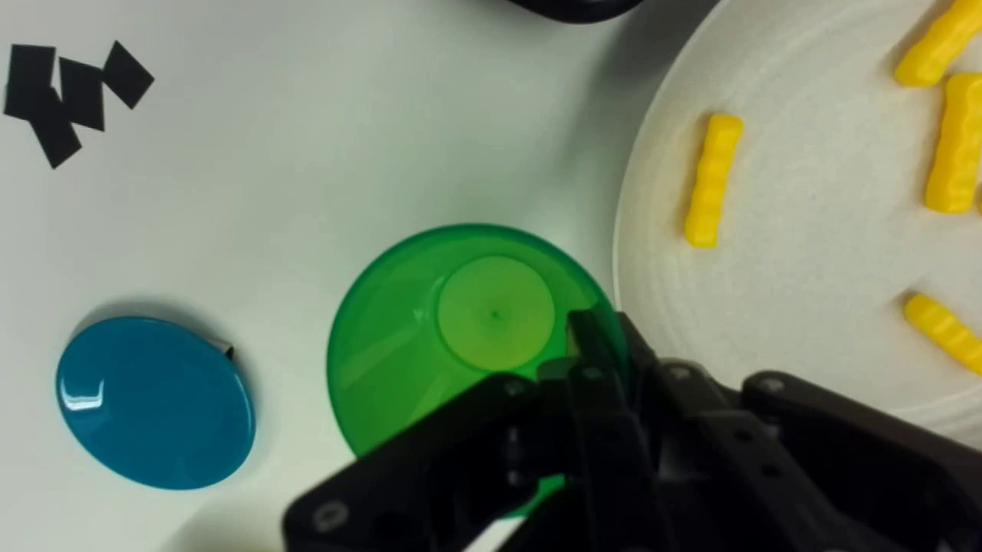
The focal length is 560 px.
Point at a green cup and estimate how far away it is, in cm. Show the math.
Position in the image: (399, 345)
Opposite edges: (326, 368), (585, 271)
Size in the image = √((585 − 326)² + (368 − 271)²) = 277 px
True size ≈ 8.6 cm
Depth = focal length × true size ÷ size in the image = 560 × 8.6 ÷ 277 = 17.4 cm
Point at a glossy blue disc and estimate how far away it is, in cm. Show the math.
Position in the image: (154, 402)
Opposite edges: (56, 369), (254, 435)
Size in the image = √((254 − 56)² + (435 − 369)²) = 209 px
True size ≈ 9.9 cm
Depth = focal length × true size ÷ size in the image = 560 × 9.9 ÷ 209 = 26.5 cm
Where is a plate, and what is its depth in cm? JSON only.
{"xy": [814, 306], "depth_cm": 25.2}
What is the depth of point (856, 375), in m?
0.261
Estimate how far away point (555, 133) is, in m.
0.234
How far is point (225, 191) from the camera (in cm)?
24.8
